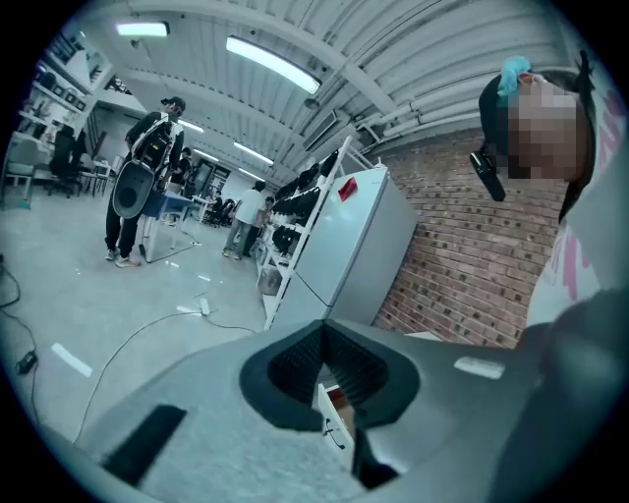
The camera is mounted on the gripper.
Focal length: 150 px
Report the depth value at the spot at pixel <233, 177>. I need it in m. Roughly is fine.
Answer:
Approximately 4.2 m.
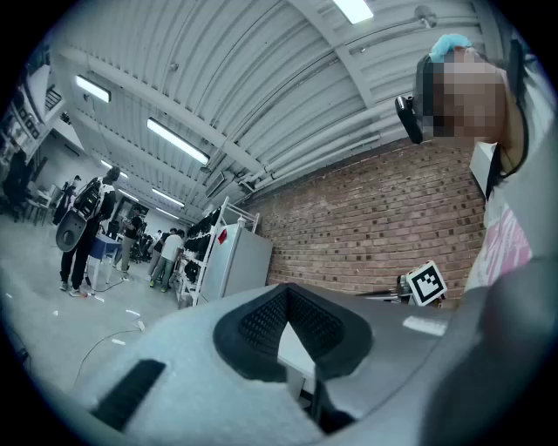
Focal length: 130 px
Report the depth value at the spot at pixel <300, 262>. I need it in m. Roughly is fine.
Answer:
Approximately 1.3 m.
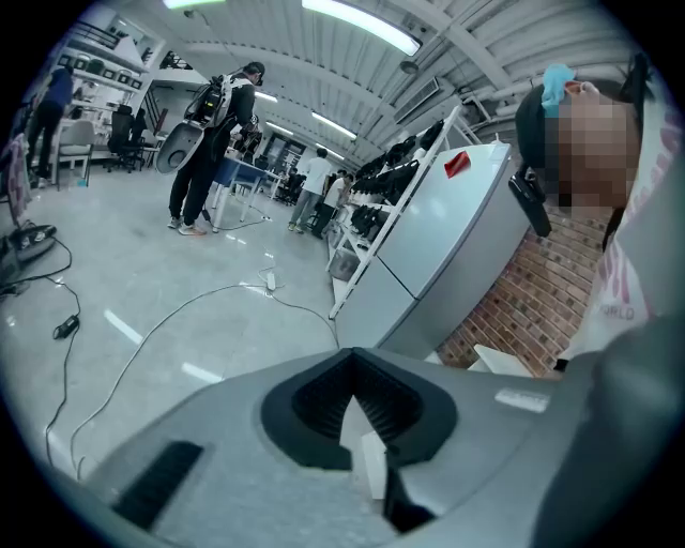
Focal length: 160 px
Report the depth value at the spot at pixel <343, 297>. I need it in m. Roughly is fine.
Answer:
Approximately 1.3 m.
